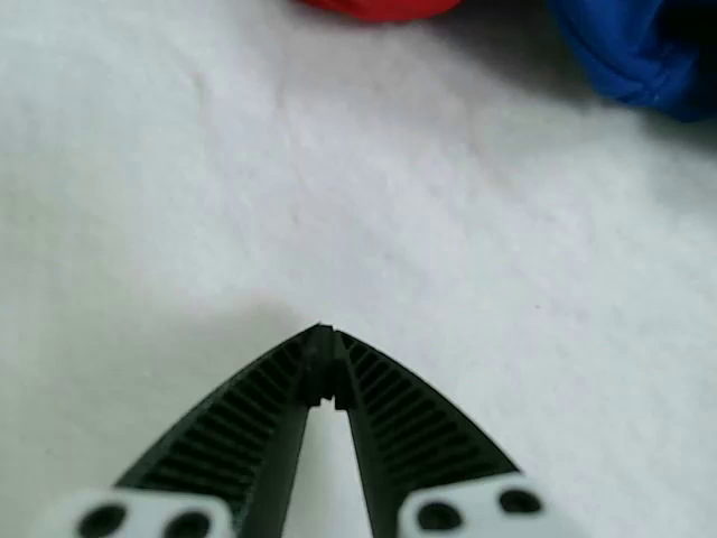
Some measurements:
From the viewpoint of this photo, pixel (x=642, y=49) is 13cm away.
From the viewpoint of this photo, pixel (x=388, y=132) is 15cm away.
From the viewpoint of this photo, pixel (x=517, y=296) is 14cm away.
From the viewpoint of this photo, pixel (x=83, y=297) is 14cm away.
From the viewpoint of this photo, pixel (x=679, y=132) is 15cm away.
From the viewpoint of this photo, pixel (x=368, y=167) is 15cm away.
